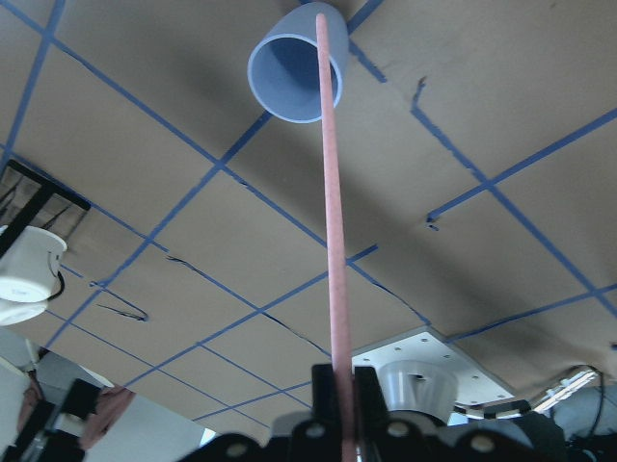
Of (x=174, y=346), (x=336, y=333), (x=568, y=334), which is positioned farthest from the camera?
(x=174, y=346)

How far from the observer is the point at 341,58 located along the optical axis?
0.36 m

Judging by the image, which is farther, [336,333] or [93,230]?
[93,230]

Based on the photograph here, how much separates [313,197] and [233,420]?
3.147 feet

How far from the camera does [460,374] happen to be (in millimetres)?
824

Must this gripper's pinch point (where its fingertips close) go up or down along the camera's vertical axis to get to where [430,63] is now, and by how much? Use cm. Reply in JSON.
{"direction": "up", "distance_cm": 22.2}

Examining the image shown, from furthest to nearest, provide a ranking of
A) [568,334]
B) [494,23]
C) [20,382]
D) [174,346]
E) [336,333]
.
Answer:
[20,382], [174,346], [568,334], [494,23], [336,333]

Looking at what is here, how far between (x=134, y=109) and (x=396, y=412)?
2.056ft

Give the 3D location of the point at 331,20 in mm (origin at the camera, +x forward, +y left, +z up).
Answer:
(377, -14, 176)

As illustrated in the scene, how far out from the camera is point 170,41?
0.48 m

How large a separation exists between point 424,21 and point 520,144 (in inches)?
6.73

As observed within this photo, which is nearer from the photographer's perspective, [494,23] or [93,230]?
[494,23]

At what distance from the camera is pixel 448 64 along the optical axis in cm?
43.3

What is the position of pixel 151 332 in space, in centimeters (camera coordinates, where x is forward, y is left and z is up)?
(99.5, 36.3, -23.4)

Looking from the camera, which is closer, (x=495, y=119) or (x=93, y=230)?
(x=495, y=119)

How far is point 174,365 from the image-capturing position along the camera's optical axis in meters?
1.11

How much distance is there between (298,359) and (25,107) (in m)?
0.67

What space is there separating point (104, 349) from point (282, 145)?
86.7cm

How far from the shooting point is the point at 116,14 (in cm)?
46.7

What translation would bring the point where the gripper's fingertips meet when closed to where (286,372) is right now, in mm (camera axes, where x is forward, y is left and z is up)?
(839, 72, -263)

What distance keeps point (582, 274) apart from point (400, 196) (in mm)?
273

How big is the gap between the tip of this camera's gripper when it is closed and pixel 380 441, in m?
0.05

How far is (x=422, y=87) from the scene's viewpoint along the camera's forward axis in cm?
45.3

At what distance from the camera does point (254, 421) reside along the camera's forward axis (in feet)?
4.18

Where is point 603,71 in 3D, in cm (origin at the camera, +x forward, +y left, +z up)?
(40.9, -26.7, 14.5)

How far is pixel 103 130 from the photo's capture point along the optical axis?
58.9cm

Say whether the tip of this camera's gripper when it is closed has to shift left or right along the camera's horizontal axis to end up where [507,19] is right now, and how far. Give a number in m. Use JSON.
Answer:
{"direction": "right", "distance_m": 0.161}
